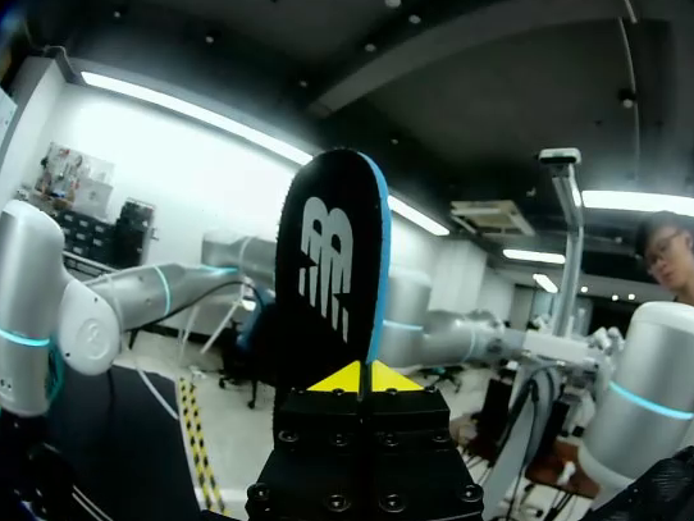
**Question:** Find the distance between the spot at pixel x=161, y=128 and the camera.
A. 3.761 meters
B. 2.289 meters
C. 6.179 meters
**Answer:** B.

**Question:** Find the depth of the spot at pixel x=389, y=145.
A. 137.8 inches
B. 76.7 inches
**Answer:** A.

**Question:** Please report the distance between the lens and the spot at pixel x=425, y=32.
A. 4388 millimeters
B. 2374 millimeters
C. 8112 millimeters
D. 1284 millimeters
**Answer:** D.

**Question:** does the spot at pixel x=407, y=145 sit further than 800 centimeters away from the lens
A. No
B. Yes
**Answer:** A.

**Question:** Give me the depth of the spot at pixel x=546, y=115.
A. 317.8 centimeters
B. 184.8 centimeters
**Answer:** B.

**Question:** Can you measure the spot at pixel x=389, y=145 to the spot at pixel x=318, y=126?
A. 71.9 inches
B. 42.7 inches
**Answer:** B.

